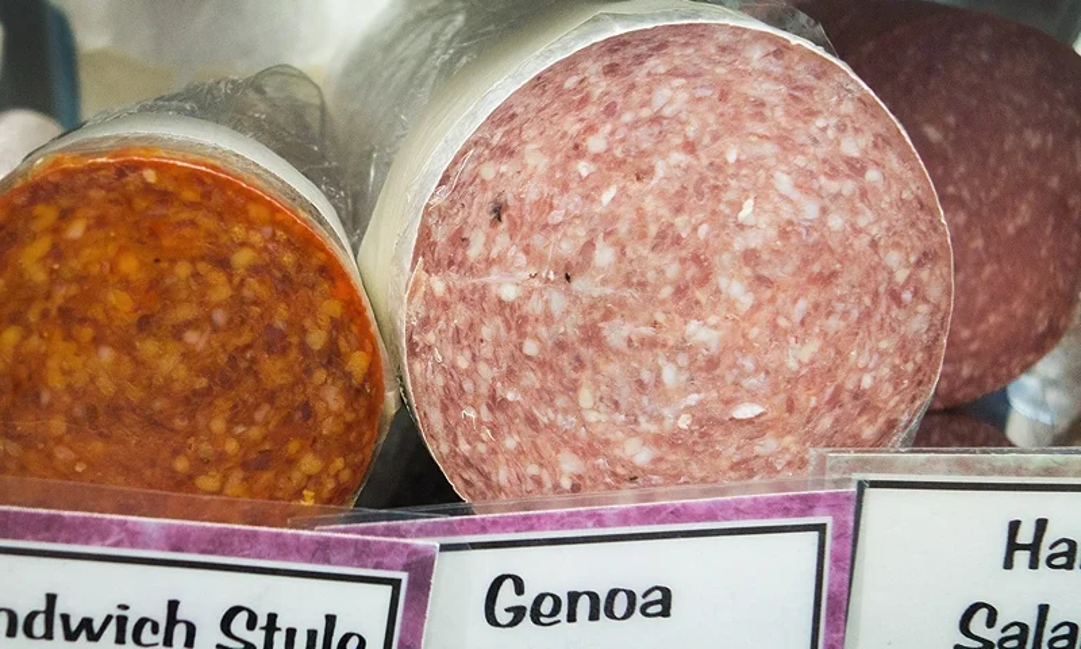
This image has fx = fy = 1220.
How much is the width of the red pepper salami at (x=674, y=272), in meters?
around 0.105 meters

